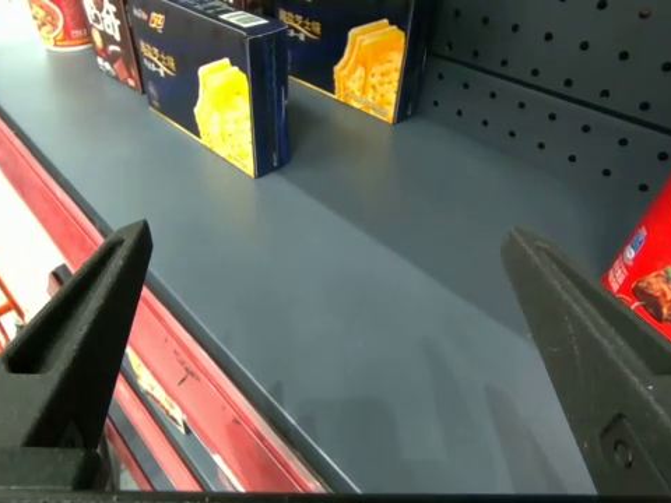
Query: Which one is farther, camera-wise: the surface at (603, 136) or the grey shelf board near (382, 309)?
Result: the surface at (603, 136)
Query: Is distance camera to the surface at (259, 56) smaller than 100 mm?
Result: no
Query: What's the distance to the surface at (383, 236) from the camera position in mm? No need to be exact.
Result: about 331 mm
Query: Can you tell how far the surface at (104, 189) is from the camera in mm? No need to be exact.
Result: about 358 mm
Query: How far into the scene is the surface at (227, 95), counting from the camera in mm? No need to be exact.
Result: about 351 mm
Query: How far back from the lens is the surface at (411, 324) in mm? No need to be exact.
Result: about 275 mm
Query: What depth does the camera see the surface at (53, 118) at in mm? No need to be exact.
Result: about 437 mm
